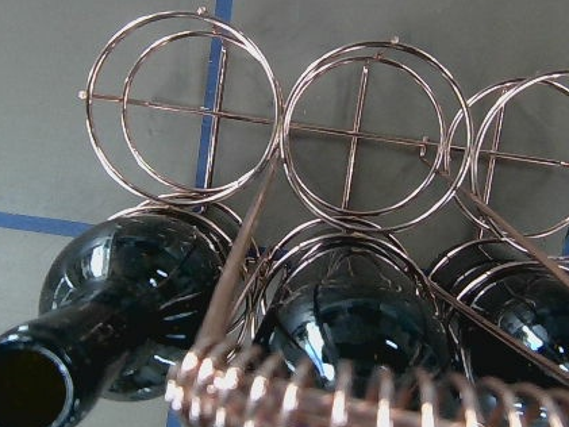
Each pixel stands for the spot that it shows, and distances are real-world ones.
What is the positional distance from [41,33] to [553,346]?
336 mm

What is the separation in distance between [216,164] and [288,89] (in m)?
0.065

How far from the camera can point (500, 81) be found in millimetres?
377

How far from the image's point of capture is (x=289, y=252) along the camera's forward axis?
1.175 ft

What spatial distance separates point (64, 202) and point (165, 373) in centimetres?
20.4

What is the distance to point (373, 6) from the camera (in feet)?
1.230

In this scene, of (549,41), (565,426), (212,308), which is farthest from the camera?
(549,41)

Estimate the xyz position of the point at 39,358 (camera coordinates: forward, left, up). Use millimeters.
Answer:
(151, 57, -34)

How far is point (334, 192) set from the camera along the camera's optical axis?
393mm

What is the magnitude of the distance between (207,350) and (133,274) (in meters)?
0.137

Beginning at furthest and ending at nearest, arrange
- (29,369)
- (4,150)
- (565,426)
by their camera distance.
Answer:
(4,150), (29,369), (565,426)

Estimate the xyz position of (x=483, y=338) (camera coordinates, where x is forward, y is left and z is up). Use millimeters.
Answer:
(260, -83, -52)

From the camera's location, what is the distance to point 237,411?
8.6 cm

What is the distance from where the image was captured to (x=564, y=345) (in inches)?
9.05

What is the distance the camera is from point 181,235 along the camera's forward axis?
250 mm

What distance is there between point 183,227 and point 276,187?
14.5 centimetres

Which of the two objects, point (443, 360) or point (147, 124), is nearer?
point (443, 360)

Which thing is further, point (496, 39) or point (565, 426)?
point (496, 39)

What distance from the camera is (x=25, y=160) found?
40.1cm

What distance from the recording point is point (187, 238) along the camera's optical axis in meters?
0.250

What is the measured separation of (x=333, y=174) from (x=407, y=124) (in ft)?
0.183

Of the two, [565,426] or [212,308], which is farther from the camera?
[212,308]

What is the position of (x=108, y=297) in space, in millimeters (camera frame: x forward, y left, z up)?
(201, 55, -26)
